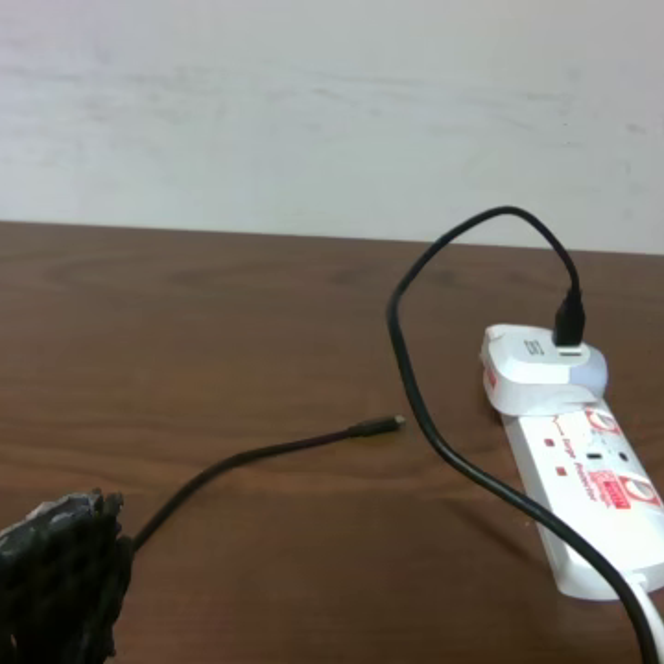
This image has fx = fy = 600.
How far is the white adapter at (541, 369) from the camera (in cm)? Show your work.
Physical size ~ 6.9 cm
Opposite edges: (486, 369), (605, 369)
Size in pixels = 605 - 486 = 119 px
Distance = focal length * physical size / size in pixels = 600 * 6.9 / 119 = 34.8 cm
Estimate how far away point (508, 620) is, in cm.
26.5
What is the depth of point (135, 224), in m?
0.593
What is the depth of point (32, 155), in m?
0.553
